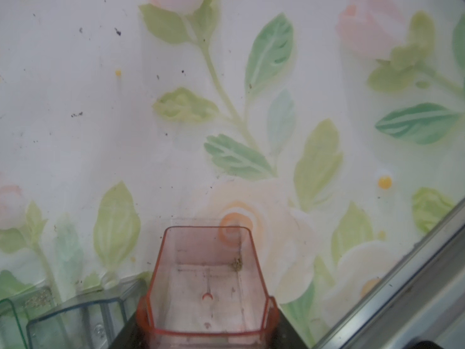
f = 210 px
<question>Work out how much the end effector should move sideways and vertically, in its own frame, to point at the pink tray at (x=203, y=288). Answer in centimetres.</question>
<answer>0.3 to the left; 2.5 down</answer>
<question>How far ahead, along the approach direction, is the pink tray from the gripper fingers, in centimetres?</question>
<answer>3.7</answer>
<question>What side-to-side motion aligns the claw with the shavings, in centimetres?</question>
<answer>1.9 to the right</answer>
